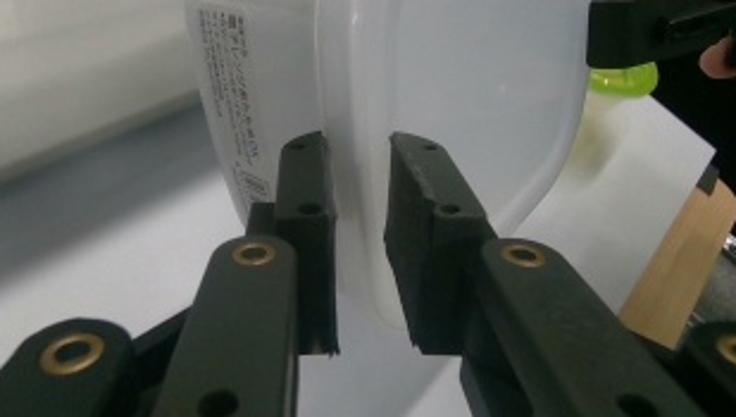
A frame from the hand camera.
how far away is the green lid at (622, 82) from the container at (391, 84)
Roughly is fine. Answer in a sentence.
My estimate is 29 centimeters.

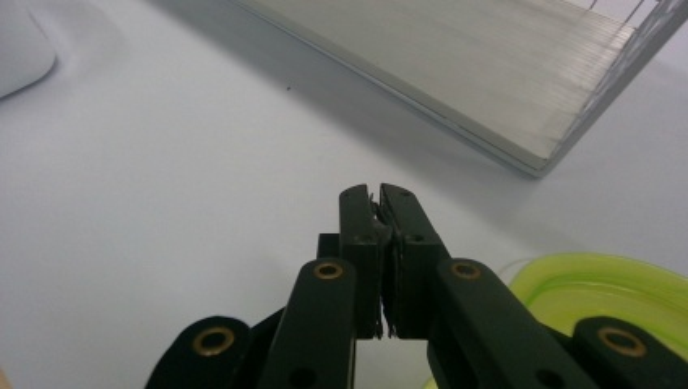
how far away is the point at (210, 29) from the translucent yellow-green round plastic dish at (594, 292)
Roughly is fine. Answer in a sentence.
My estimate is 30 centimeters.

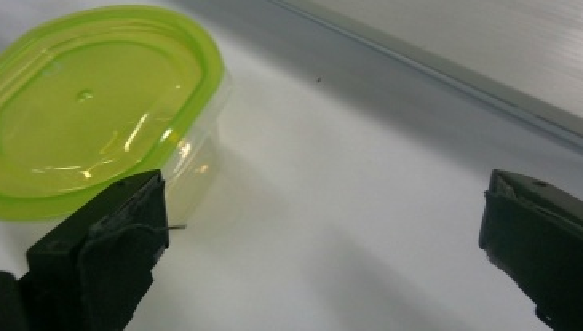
how far away is the point at (241, 61) from the point at (372, 109)
Roughly is fine. Answer in a sentence.
My estimate is 9 centimeters.

